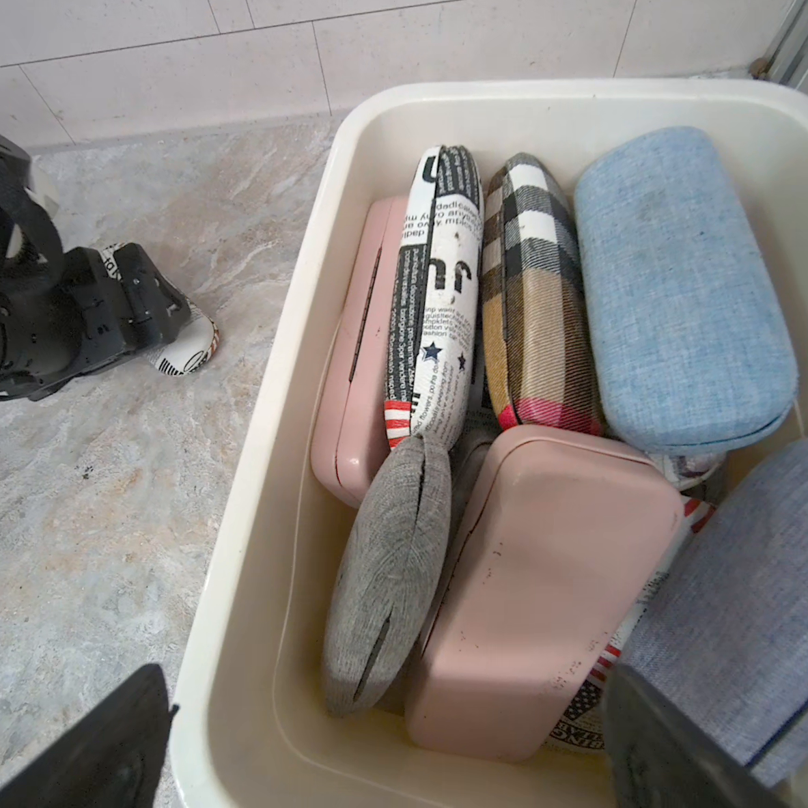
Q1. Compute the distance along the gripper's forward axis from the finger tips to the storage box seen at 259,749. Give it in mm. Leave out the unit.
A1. 46

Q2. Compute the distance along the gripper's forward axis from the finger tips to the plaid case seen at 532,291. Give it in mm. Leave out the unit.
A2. 143

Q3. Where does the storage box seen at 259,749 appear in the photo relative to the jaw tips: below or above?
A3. below

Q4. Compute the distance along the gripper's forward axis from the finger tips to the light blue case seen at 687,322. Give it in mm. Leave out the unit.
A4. 106

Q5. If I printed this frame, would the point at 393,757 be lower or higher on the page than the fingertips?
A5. lower

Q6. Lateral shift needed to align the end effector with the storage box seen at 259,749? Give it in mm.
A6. 48 left

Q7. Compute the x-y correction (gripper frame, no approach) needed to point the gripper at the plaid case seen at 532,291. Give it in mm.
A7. 66 right and 46 up

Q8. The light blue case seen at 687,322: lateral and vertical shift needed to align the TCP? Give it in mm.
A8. 113 right and 43 up

